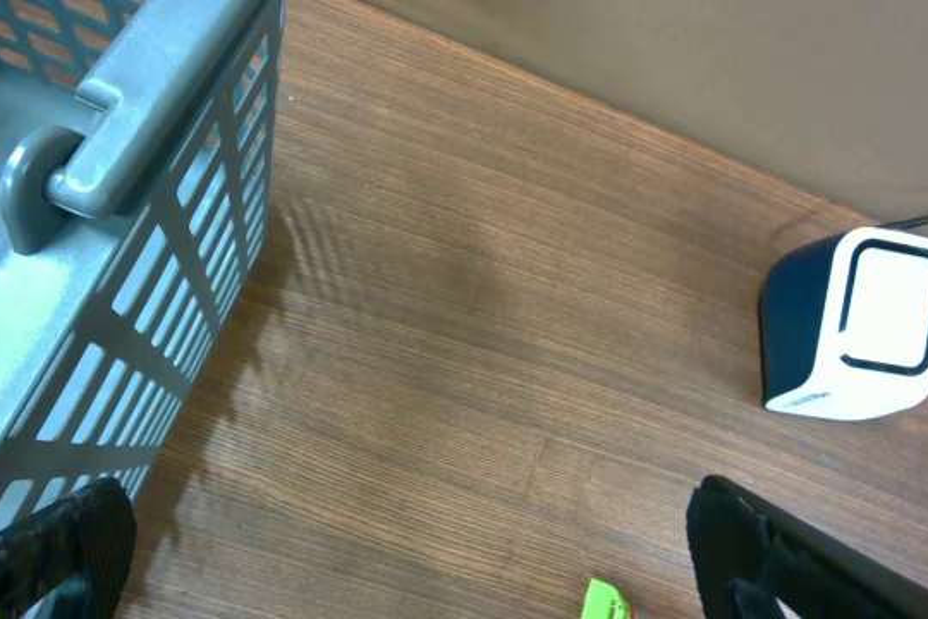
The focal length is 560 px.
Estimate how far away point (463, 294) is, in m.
0.398
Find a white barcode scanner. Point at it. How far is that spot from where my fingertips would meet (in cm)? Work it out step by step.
Where the fingertips would meet: pixel (410, 508), depth ≈ 9.5 cm
White barcode scanner: pixel (856, 289), depth ≈ 35.7 cm
Forward = object depth − fingertip depth = 35.7 − 9.5 = 26.2 cm
Right of the fingertips ≈ 28.6 cm
Down from the fingertips ≈ -4.8 cm
Total distance = √(forward² + right² + down²) = √(26.2² + 28.6² + (-4.8)²) = 39.1 cm
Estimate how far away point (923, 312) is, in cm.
36.2
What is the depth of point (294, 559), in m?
0.332
